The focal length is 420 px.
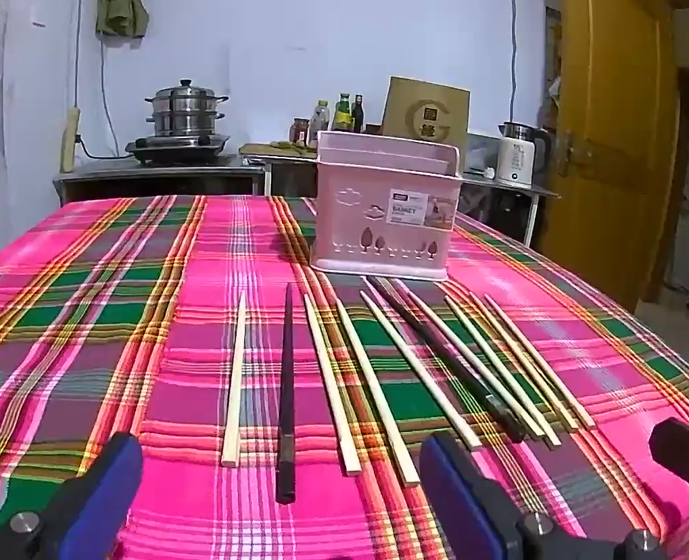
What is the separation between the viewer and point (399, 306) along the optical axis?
35.5 cm

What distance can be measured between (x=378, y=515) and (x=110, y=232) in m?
0.490

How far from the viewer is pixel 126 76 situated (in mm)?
1479

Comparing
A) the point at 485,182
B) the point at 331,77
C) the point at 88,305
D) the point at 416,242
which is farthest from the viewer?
the point at 331,77

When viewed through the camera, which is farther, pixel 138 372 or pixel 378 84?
pixel 378 84

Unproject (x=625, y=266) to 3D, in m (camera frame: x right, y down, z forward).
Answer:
(1.436, -0.111, 1.765)

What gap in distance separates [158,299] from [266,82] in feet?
5.086

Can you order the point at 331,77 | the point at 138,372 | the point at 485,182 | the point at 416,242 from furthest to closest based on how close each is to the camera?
1. the point at 331,77
2. the point at 485,182
3. the point at 416,242
4. the point at 138,372

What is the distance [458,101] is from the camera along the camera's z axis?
51.10 inches

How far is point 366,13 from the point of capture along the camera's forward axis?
1547 millimetres

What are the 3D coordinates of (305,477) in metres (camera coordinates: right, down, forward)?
(-0.016, 0.090, 0.174)

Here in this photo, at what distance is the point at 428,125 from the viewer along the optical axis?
132.1 centimetres

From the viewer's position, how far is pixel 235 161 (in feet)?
4.427

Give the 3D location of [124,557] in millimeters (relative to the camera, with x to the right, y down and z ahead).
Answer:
(-80, 104, 115)

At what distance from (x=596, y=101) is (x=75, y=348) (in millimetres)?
1923

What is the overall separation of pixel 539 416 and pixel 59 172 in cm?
150.5

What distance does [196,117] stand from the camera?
4.391 feet

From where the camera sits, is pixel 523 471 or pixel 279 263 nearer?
pixel 523 471

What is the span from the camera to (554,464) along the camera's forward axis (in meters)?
0.194

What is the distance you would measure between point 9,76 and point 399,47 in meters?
1.499

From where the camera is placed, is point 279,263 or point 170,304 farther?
point 279,263

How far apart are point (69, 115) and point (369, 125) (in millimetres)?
1193

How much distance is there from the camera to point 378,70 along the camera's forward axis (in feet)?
5.407
